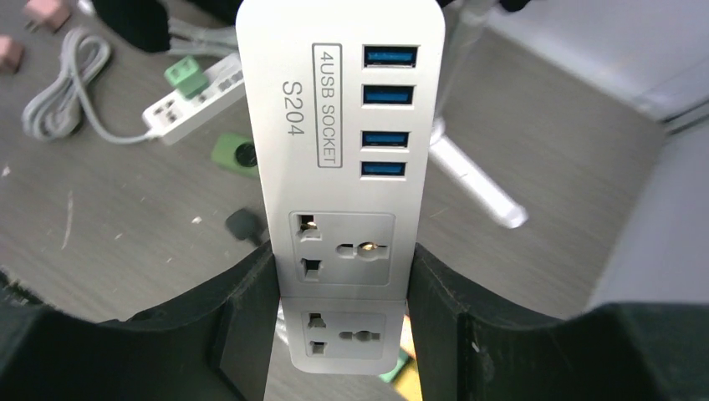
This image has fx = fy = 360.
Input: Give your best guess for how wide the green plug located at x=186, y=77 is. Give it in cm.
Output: Looks like 4.2 cm.
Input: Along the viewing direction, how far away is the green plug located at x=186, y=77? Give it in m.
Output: Maybe 0.462 m.
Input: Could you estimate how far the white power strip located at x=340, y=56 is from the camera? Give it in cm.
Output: Estimated at 9.1 cm.
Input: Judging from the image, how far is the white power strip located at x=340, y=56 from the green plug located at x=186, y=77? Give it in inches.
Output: About 17.5 in.
